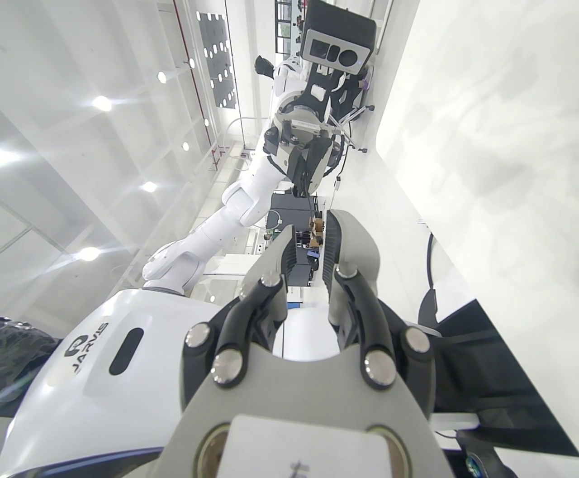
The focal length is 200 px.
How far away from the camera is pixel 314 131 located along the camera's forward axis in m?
0.231

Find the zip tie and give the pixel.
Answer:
(308, 193)

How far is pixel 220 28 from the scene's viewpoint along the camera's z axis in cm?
546.3

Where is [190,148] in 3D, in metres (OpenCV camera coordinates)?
(-3.545, -2.300, 6.126)

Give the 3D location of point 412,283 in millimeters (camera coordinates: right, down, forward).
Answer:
(785, 446, 1493)

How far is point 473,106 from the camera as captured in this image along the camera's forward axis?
29.3 centimetres

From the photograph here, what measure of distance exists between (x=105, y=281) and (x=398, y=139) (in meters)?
6.105

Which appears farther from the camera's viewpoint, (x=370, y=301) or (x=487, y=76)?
(x=487, y=76)

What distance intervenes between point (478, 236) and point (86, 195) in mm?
5684

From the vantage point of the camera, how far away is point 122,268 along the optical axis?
4.611 m

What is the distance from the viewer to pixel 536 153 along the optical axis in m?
0.215

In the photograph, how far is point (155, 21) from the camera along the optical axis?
4703 mm

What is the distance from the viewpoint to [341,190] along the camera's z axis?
11.868 ft

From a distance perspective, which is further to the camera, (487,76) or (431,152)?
(431,152)

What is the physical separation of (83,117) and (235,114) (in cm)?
395.4

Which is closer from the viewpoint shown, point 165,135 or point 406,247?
point 406,247

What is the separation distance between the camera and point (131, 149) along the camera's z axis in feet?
14.700

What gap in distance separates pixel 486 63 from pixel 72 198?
566.5 centimetres
